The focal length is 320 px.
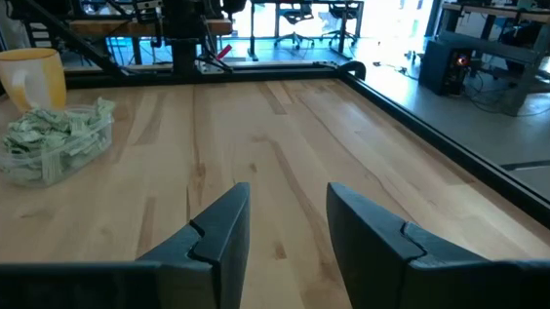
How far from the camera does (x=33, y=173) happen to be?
34.4 centimetres

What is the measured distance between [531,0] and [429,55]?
0.840m

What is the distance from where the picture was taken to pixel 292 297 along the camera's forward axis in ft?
0.812

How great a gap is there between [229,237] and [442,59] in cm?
347.1

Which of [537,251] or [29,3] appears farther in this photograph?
[29,3]

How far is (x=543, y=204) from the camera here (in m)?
0.341

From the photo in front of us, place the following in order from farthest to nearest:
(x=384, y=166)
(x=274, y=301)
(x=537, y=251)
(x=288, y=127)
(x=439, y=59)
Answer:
(x=439, y=59) → (x=288, y=127) → (x=384, y=166) → (x=537, y=251) → (x=274, y=301)

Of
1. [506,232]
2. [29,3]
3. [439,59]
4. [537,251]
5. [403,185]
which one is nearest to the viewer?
[537,251]

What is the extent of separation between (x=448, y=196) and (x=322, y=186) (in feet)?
0.472

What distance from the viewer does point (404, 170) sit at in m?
0.417

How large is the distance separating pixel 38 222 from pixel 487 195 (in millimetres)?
484

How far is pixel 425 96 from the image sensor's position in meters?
3.064

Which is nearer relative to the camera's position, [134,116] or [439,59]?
[134,116]

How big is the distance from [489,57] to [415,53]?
0.803 m

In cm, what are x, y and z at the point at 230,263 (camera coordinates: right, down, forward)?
(-1.0, 2.4, 7.0)

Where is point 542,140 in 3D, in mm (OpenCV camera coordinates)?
(1908, -98, 2305)

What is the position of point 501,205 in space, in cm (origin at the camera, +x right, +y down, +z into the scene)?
(25.2, 5.6, 36.0)

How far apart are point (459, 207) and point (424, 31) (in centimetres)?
452.3

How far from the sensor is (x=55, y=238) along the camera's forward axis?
288mm

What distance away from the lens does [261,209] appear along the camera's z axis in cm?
33.8

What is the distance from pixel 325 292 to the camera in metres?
0.252

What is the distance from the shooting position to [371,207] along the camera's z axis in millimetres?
89

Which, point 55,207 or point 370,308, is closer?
point 370,308
